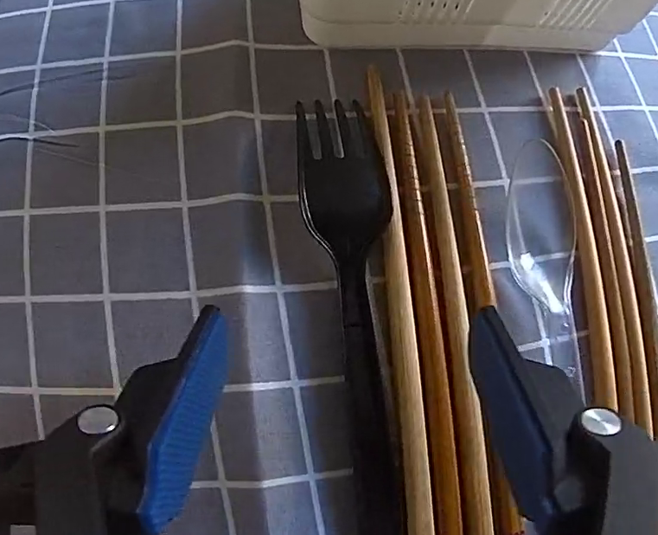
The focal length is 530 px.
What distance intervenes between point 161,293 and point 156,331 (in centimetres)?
1.1

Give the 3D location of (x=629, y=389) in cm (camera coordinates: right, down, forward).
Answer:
(10.0, 4.5, 15.6)

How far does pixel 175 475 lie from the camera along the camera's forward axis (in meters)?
0.081

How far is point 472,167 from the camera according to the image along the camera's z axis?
0.170m

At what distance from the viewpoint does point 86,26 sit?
0.539 feet

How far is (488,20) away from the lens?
0.530 feet

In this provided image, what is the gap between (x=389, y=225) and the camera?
15.9 cm

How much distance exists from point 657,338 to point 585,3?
0.122m

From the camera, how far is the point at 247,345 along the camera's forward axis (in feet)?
0.489

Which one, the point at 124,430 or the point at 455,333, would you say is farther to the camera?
the point at 455,333

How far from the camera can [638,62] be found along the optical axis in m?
0.194

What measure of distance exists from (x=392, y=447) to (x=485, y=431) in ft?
0.094

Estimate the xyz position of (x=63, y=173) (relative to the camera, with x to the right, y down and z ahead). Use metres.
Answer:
(-0.085, -0.027, 0.152)

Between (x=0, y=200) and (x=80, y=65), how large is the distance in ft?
0.179

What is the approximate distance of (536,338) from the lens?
6.32 inches

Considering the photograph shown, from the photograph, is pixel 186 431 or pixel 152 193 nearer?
pixel 186 431

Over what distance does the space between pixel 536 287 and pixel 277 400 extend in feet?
0.290

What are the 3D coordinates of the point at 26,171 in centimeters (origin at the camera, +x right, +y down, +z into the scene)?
(-9.9, -2.8, 15.1)

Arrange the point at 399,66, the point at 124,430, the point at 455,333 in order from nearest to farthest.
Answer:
the point at 124,430 < the point at 455,333 < the point at 399,66

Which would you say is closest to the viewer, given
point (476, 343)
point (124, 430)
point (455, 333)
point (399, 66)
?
point (124, 430)

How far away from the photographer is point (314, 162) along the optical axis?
0.531ft

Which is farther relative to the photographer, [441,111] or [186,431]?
[441,111]

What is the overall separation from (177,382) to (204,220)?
0.243ft
